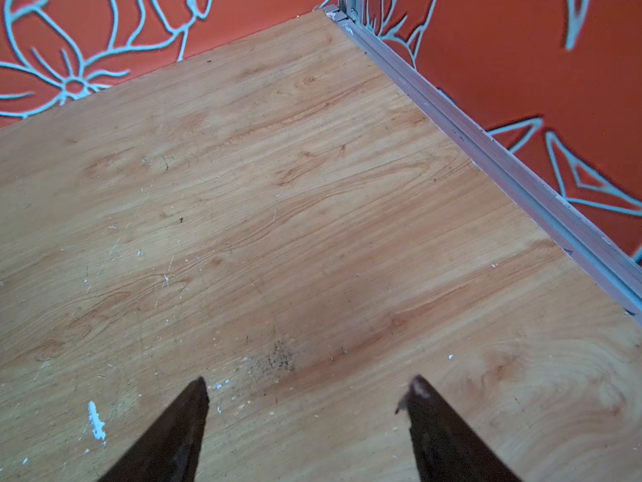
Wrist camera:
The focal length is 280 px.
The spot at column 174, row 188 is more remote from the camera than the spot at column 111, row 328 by 0.07 meters.
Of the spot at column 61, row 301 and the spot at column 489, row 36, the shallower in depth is the spot at column 61, row 301.
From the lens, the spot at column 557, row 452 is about 0.18 meters away.
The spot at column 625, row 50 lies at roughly 0.22 meters from the camera.
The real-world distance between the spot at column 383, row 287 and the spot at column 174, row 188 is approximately 0.24 meters.
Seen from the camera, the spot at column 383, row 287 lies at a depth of 0.23 meters.
